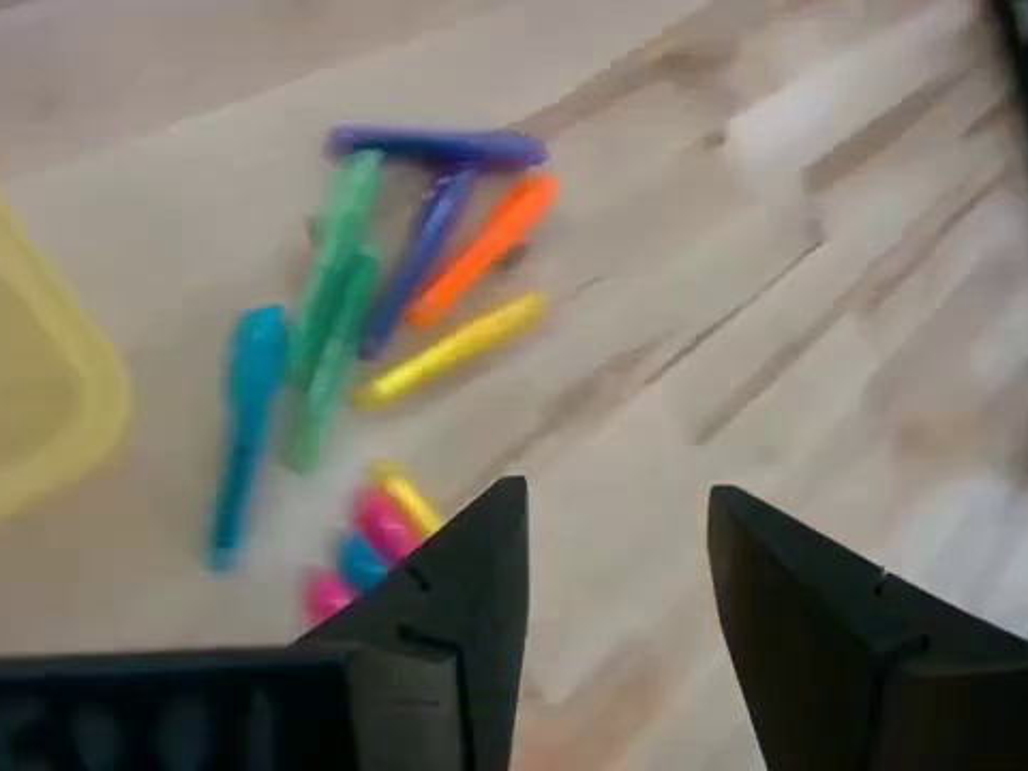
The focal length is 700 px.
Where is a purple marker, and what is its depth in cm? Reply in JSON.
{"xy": [480, 148], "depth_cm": 27.6}
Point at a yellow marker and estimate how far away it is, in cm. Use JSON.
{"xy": [504, 322], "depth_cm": 27.9}
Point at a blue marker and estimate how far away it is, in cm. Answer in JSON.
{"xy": [262, 330], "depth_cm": 23.1}
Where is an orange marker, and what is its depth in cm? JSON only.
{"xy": [527, 200], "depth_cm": 28.6}
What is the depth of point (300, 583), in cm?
24.0
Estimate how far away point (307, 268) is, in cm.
24.4
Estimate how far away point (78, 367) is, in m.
0.207
